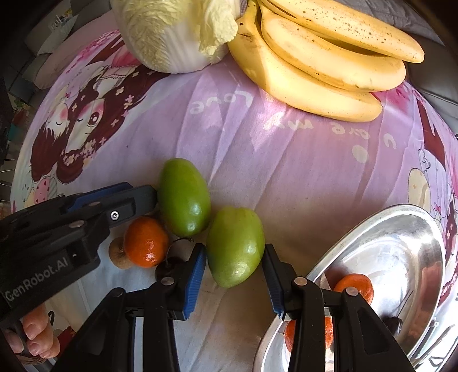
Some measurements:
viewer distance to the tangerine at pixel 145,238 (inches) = 4.2
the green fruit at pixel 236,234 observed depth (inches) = 3.8
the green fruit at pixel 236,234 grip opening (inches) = 1.4
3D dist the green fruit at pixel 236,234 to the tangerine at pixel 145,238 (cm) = 6.1
